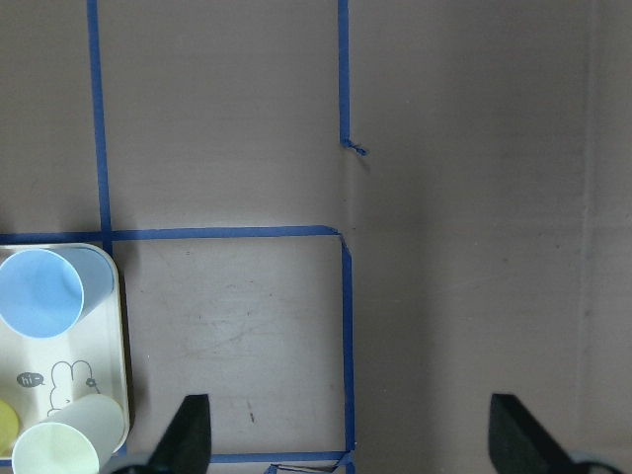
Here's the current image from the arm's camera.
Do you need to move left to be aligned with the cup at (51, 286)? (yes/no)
Yes

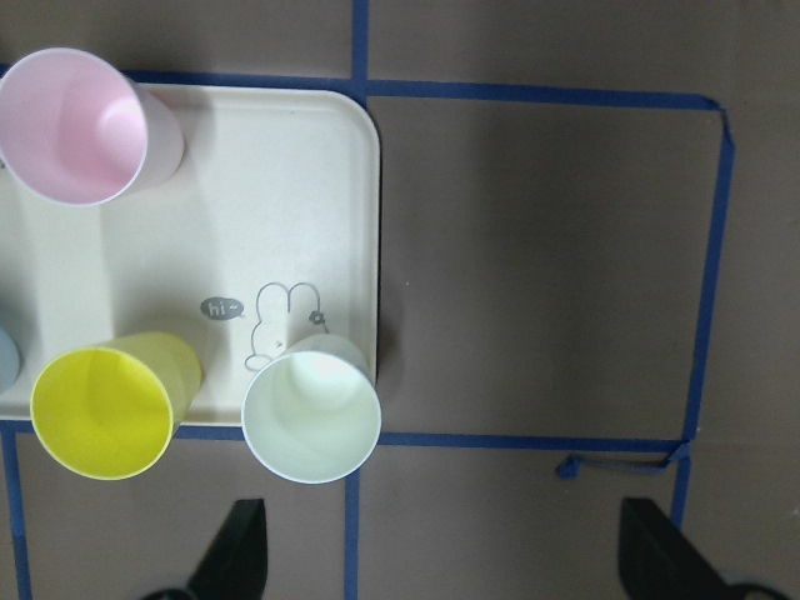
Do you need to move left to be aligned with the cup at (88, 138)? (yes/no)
Yes

